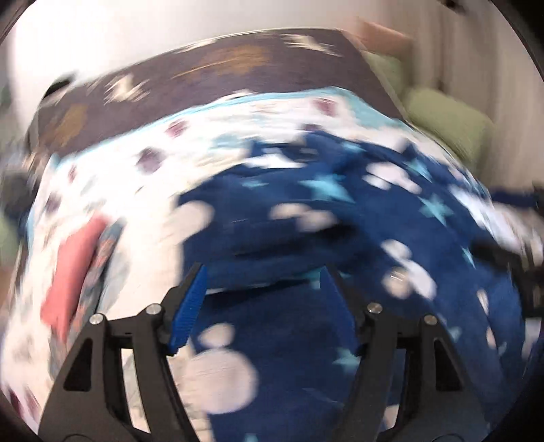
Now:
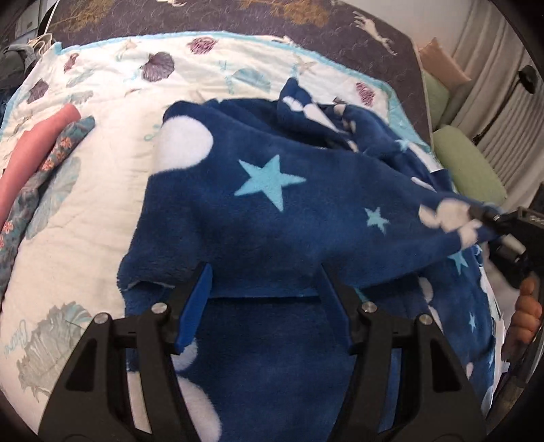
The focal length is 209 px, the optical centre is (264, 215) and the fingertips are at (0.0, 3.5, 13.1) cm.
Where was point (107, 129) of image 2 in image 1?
[134, 225]
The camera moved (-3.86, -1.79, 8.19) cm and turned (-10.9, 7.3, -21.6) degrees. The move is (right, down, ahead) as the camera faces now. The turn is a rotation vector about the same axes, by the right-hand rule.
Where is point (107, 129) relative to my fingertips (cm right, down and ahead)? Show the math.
In image 1: (134, 225)
Lens distortion: too large to triangulate
Depth ≈ 19.7 cm
Right of the camera ≈ -20.4 cm
Down from the camera ≈ -11.2 cm
From the fingertips = (right, down, depth) − fingertips = (-20.4, -11.2, 19.7) − (0.0, 3.5, 13.1) = (-20.4, -14.7, 6.6) cm
Would closing now pinch that exact spot? no
